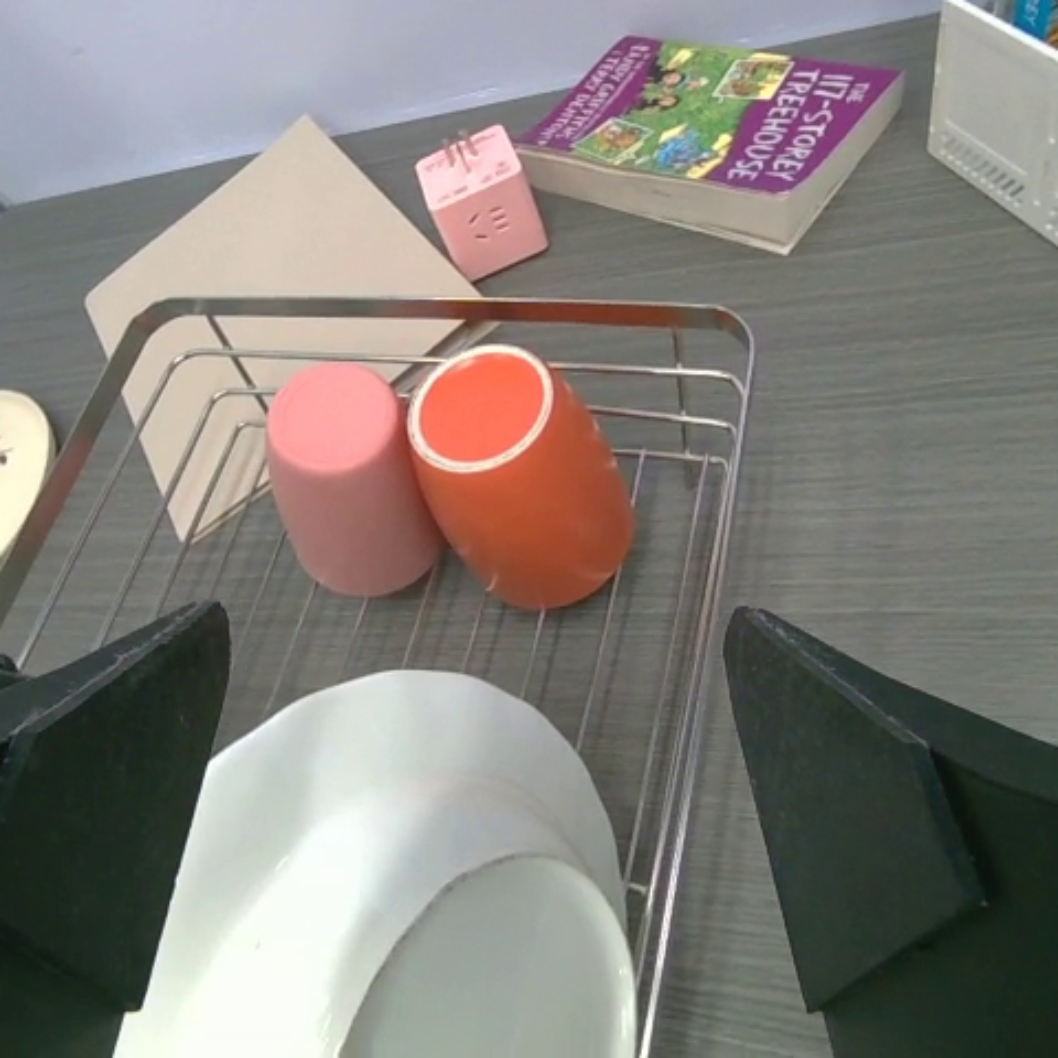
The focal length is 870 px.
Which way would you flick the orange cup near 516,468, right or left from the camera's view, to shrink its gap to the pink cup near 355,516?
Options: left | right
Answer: left
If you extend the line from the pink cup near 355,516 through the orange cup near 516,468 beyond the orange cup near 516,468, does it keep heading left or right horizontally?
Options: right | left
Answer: right
